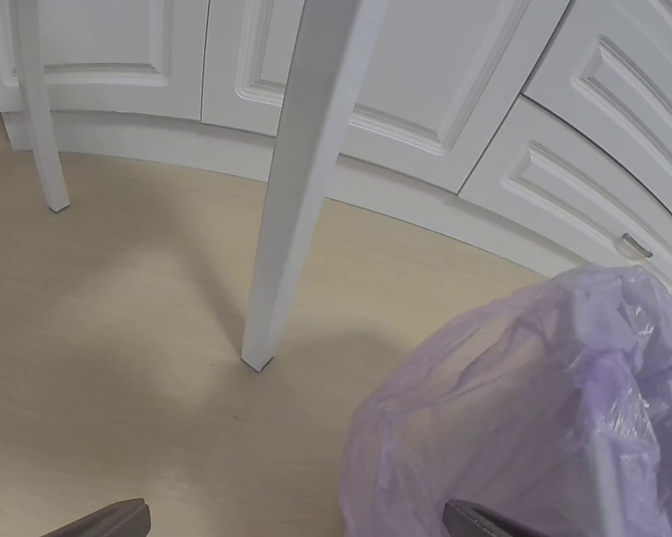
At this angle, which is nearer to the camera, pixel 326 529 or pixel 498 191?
pixel 326 529

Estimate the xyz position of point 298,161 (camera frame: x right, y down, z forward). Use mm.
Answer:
(-17, -51, 154)

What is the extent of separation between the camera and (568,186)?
484 mm

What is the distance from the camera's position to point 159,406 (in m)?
0.24

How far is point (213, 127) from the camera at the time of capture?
0.46 meters

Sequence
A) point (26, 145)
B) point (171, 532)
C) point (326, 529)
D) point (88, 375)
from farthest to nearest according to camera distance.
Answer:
point (26, 145)
point (88, 375)
point (326, 529)
point (171, 532)

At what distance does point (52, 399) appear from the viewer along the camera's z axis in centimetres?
20.6

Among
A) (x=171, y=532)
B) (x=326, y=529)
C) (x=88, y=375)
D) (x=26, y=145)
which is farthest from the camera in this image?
(x=26, y=145)

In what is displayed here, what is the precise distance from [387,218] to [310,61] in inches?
17.65

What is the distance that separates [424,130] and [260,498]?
48.9 cm

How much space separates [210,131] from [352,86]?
0.40m

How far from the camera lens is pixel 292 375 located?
0.30 m

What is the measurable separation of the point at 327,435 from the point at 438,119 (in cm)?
42.5

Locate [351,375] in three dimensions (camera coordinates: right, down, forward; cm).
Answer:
(1.8, 11.0, 32.6)

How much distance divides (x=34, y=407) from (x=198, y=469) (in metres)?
0.17

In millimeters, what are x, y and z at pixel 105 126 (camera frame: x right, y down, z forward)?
(-353, -248, 438)

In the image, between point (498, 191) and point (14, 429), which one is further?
point (498, 191)

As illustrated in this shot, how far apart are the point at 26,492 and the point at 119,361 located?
0.482 feet

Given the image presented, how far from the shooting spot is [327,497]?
23.0 cm

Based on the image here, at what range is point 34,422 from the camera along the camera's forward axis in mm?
185

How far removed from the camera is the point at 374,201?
1.796ft

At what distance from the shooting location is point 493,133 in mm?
446

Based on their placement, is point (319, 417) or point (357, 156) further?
point (357, 156)
